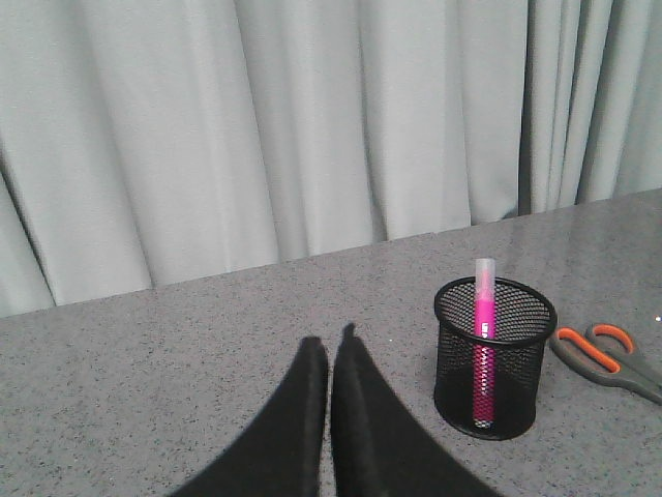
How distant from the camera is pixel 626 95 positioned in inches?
29.54

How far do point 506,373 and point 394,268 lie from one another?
0.906 ft

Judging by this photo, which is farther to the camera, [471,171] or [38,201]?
[471,171]

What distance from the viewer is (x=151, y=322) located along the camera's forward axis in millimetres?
551

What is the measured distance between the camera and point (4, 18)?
44.9 cm

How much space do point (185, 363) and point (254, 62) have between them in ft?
1.08

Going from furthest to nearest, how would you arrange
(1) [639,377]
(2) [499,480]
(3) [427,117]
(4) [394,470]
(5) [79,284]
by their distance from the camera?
(3) [427,117] → (5) [79,284] → (1) [639,377] → (2) [499,480] → (4) [394,470]

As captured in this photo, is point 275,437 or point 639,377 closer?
point 275,437

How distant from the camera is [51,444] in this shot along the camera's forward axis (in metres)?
0.41

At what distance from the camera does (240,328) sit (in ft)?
1.76

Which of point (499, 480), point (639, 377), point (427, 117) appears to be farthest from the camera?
point (427, 117)

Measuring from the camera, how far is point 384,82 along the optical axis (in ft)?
2.03

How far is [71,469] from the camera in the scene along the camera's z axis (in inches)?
15.26

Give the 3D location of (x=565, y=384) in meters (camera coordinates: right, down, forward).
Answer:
(0.201, 0.135, 0.444)

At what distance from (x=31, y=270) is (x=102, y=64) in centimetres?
23.6

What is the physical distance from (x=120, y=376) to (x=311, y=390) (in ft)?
1.48

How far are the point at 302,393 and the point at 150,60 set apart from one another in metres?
0.53

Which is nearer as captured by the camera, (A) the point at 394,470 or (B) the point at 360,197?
(A) the point at 394,470

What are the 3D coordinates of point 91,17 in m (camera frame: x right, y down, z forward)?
(-0.238, -0.209, 0.511)

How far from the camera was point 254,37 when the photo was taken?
56.2 cm

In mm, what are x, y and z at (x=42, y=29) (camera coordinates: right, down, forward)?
(-263, -181, 470)

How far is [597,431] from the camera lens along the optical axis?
39.8cm

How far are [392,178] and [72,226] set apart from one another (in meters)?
0.38
